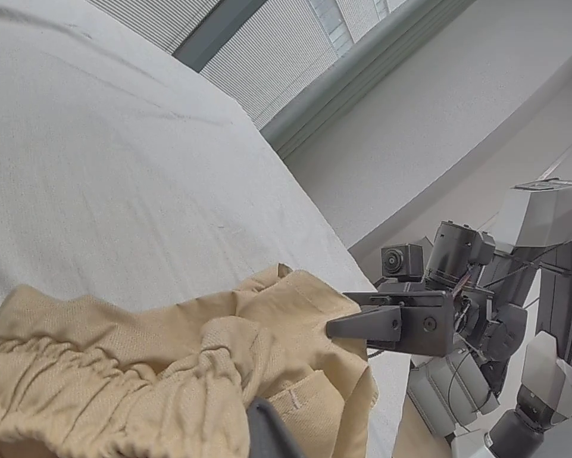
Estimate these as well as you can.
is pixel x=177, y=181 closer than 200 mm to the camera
no
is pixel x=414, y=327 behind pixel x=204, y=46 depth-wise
no
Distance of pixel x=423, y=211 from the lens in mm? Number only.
2591
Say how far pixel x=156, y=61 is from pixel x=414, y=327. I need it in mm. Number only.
978
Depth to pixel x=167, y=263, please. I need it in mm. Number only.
303
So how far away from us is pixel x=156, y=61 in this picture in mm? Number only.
830
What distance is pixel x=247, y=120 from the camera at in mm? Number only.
1424
